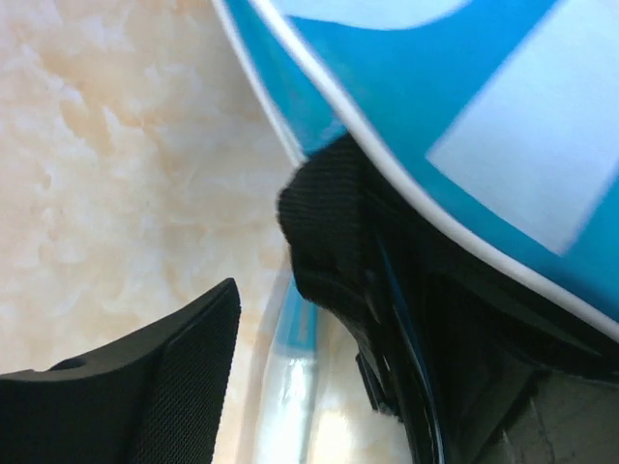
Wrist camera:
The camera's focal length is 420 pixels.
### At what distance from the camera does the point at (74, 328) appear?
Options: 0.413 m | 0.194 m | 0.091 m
0.194 m

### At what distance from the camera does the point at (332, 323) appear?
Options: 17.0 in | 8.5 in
8.5 in

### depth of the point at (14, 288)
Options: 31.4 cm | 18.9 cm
18.9 cm

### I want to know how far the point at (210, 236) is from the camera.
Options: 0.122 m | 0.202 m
0.202 m

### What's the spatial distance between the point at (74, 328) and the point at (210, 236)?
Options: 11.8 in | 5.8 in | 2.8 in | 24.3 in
2.8 in

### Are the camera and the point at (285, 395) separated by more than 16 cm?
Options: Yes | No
Yes

